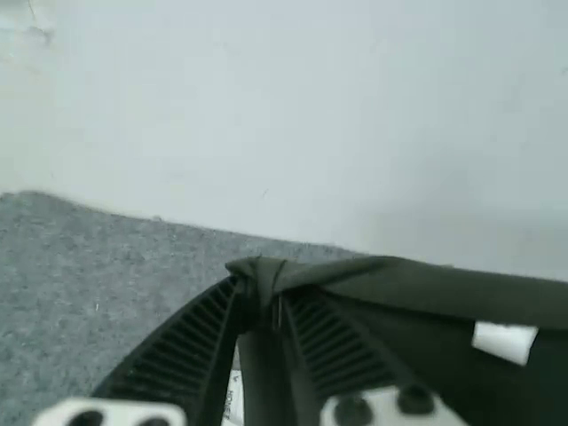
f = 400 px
Depth estimate for the point at (46, 290), please.
Options: 81 centimetres | 54 centimetres | 36 centimetres
36 centimetres
Depth estimate for the point at (59, 208), please.
Options: 45 centimetres | 91 centimetres
45 centimetres
Say the depth of the point at (393, 201).
Options: 107 centimetres | 35 centimetres | 61 centimetres
35 centimetres
Find the distance between the point at (196, 398) and the point at (216, 127).
Options: 29 centimetres | 9 centimetres | 16 centimetres
29 centimetres
Which of the point at (216, 127) and the point at (196, 398) is at the greater distance from the camera?
Options: the point at (196, 398) | the point at (216, 127)
the point at (216, 127)
